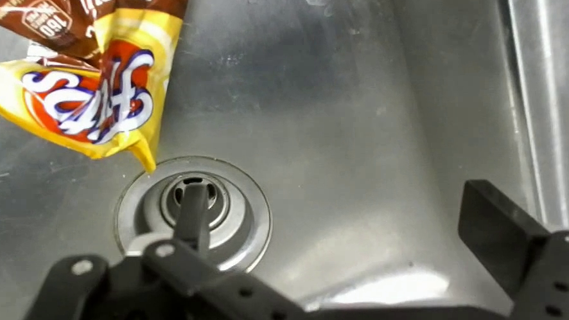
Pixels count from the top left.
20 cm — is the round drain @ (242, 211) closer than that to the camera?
no
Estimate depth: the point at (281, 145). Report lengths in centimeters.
32.6 cm
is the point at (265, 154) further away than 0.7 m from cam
no
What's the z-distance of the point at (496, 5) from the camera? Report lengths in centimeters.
18.5 cm
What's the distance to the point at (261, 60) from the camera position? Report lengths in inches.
11.7 in
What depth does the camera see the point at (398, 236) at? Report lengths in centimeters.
36.4 cm
